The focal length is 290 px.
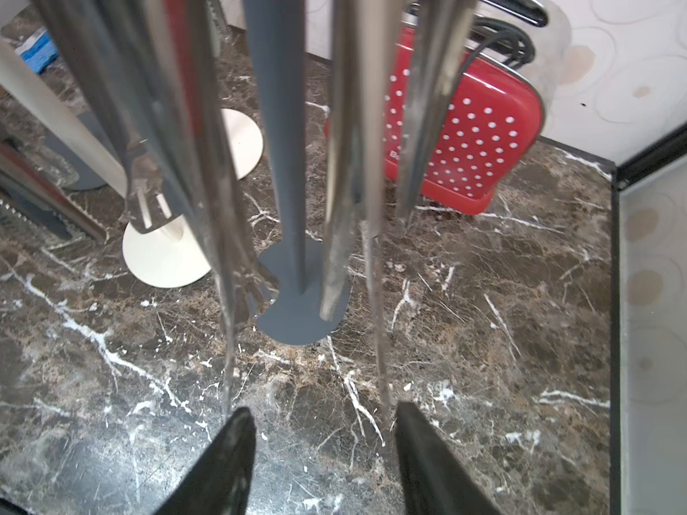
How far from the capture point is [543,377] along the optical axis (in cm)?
39.5

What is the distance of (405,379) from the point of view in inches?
14.62

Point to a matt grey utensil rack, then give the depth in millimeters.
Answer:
(284, 134), 117 millimeters

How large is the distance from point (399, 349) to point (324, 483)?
167 mm

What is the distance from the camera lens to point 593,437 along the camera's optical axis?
0.378m

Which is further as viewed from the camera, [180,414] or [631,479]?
[631,479]

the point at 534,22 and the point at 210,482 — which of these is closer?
the point at 210,482

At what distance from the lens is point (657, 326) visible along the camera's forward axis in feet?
1.462

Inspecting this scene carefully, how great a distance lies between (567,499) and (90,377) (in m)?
0.572

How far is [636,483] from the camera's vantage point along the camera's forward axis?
0.404m

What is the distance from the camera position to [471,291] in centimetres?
42.3

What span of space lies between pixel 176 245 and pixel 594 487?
1.931ft

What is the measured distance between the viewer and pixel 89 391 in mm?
319

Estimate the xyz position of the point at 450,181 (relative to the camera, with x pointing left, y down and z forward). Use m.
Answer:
(-0.148, -0.100, 0.416)

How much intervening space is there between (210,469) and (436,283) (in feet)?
1.283

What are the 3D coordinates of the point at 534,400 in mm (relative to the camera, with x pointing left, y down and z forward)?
(-241, 169, 384)

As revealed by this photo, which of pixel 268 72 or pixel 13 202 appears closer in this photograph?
pixel 268 72

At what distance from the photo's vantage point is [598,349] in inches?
16.46
